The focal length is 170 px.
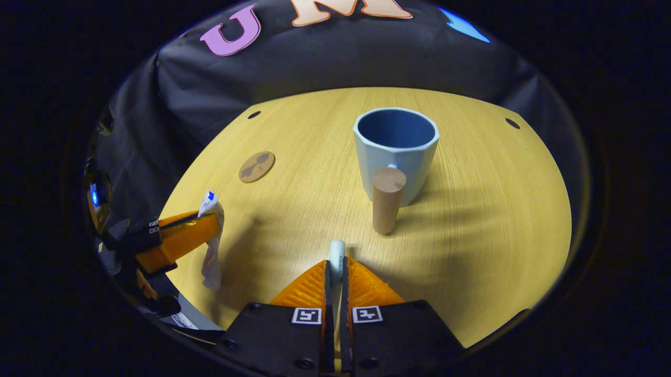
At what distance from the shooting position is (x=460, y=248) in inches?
5.51

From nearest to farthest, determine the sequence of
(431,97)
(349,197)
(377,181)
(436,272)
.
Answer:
(377,181) < (436,272) < (349,197) < (431,97)

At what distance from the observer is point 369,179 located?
16.6cm

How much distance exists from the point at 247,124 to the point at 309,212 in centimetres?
45.9

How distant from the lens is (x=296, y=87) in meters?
0.493

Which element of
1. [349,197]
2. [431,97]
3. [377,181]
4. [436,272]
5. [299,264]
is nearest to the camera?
[377,181]

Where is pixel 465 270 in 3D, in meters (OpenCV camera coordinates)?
(0.141, 0.097, 0.122)

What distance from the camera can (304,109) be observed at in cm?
41.9

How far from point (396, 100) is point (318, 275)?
1.501ft

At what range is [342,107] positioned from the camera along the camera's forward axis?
38.1 cm

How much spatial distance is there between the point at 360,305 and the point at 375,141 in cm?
18.3

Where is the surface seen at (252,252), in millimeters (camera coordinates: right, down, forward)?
(-113, 91, 193)

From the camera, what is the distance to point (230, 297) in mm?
155

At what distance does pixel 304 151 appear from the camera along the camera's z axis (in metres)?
0.294

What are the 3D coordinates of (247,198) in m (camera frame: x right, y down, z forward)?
(-0.148, 0.010, 0.255)

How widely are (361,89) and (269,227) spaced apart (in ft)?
1.704

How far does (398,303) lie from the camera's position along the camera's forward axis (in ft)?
0.212

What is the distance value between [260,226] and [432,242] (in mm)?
221

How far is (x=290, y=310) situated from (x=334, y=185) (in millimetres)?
188

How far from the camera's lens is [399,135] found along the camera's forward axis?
176mm

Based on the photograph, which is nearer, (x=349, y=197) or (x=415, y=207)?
(x=415, y=207)

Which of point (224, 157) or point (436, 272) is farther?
point (224, 157)

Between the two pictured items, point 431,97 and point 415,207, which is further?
point 431,97
